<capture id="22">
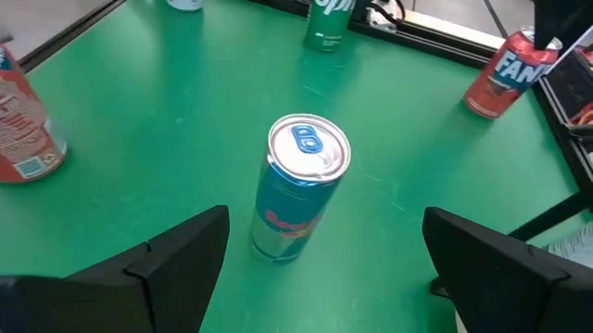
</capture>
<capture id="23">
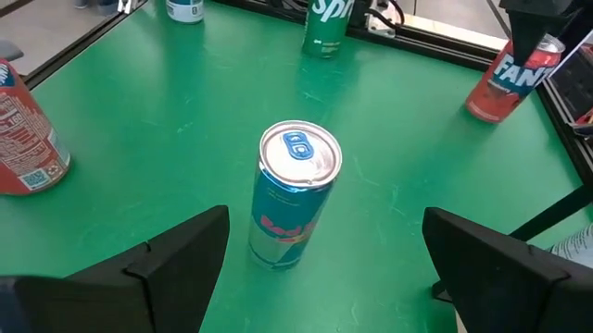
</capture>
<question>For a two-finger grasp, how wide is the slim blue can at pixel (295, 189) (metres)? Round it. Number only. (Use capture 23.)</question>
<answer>0.05</answer>
